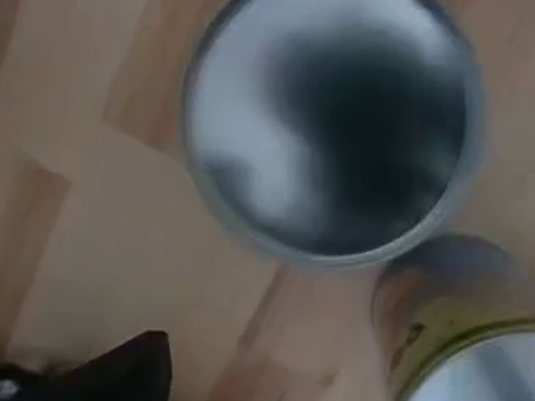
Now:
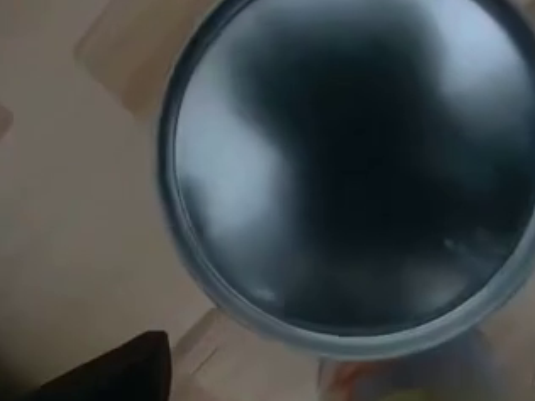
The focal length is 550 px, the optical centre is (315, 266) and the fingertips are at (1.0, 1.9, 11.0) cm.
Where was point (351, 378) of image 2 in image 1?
[395, 308]
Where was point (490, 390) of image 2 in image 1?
[502, 278]
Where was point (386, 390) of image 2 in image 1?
[418, 304]
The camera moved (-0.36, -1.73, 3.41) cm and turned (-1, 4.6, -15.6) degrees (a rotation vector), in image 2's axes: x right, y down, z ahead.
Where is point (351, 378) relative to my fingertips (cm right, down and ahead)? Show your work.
Same point in image 1: (395, 308)
Lens distortion: small
Corrected for the turn = (395, 308) rotated by (1, -4.6, 15.6) degrees = (338, 312)
Shift in y = 312 − 378 = -66 px
Pixels from centre = 312 − 266 = 46 px
Depth = (focal length × move down − pixels from centre × move ahead) / shift = (550 × (-1.73) − 46 × 3.41) / (-66) = (-951.5 − 156.86) / (-66) = -1108.36 / (-66) = 16.8 cm
Right of the camera = (x − centre x) × depth / focal length = (351 − 315) × 16.8 / 550 = 1.1 cm
Down from the camera = (y − centre y) × depth / focal length = (378 − 266) × 16.8 / 550 = 3.4 cm
From the fingertips = (right, down, depth) − fingertips = (1.1, 3.4, 16.8) − (1.0, 1.9, 11.0) = (0.1, 1.5, 5.8) cm
If I closed now, would that point be between the fingertips? no
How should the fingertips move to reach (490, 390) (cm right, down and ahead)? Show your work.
Same point in image 1: (502, 278)
Lens distortion: small
Corrected for the turn = (502, 278) rotated by (1, -4.6, 15.6) degrees = (446, 311)
Shift in y = 311 − 390 = -79 px
Pixels from centre = 311 − 266 = 45 px
Depth = (focal length × move down − pixels from centre × move ahead) / shift = (550 × (-1.73) − 45 × 3.41) / (-79) = (-951.5 − 153.45) / (-79) = -1104.95 / (-79) = 14.0 cm
Right of the camera = (x − centre x) × depth / focal length = (490 − 315) × 14.0 / 550 = 4.5 cm
Down from the camera = (y − centre y) × depth / focal length = (390 − 266) × 14.0 / 550 = 3.2 cm
From the fingertips = (right, down, depth) − fingertips = (4.5, 3.2, 14.0) − (1.0, 1.9, 11.0) = (3.5, 1.3, 3.0) cm
If I closed now, would that point be between the fingertips? no
